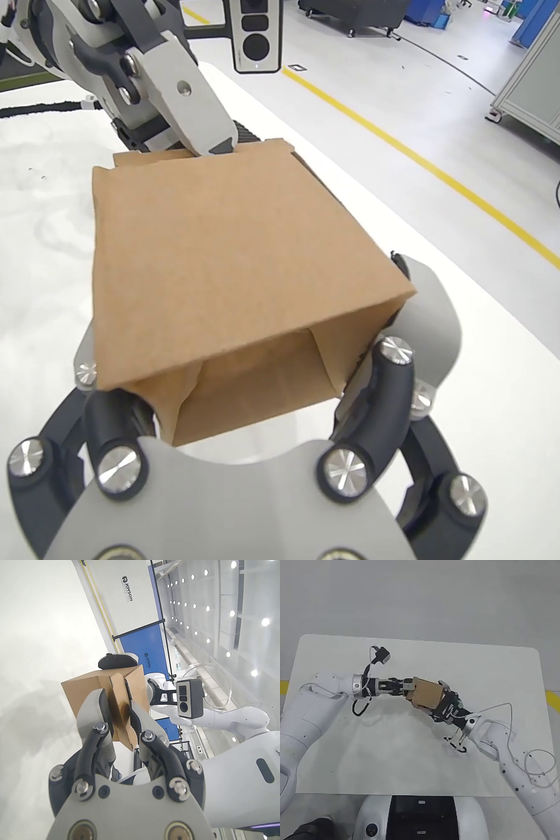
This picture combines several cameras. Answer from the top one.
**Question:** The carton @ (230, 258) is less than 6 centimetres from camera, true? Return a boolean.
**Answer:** false

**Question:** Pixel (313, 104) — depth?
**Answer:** The camera is 198 centimetres from pixel (313, 104).

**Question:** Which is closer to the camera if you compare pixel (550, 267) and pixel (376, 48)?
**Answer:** Pixel (550, 267), by the look of it.

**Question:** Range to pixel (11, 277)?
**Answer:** The camera is 23 centimetres from pixel (11, 277).

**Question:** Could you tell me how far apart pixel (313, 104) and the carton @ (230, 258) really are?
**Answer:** I'd say 224 centimetres.

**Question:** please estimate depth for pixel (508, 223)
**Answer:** The camera is 163 centimetres from pixel (508, 223).

